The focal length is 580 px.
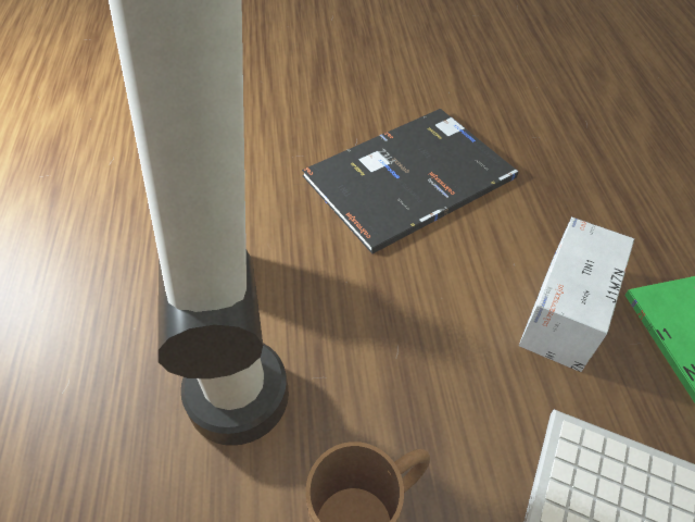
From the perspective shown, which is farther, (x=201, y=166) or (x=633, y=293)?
(x=633, y=293)

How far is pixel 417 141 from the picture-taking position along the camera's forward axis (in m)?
0.755

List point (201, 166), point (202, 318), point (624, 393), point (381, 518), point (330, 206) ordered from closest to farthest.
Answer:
point (201, 166) → point (202, 318) → point (381, 518) → point (624, 393) → point (330, 206)

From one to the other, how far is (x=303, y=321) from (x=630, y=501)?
332 millimetres

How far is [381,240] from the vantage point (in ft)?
2.130

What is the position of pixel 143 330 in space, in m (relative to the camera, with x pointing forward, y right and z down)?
(0.589, -0.208, 0.071)

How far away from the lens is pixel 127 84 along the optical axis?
0.261 m

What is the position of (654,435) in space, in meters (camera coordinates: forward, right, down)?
(0.520, 0.277, 0.158)

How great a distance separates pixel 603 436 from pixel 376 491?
20.5 cm

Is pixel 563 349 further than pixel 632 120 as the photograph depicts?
No

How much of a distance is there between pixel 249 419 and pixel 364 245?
0.249m

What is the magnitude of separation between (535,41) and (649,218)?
388 mm

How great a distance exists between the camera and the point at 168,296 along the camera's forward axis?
1.260 feet

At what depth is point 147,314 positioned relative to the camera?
1.969ft

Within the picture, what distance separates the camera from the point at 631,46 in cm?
91.7

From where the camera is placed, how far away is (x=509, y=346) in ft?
1.894

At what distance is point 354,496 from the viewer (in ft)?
1.585
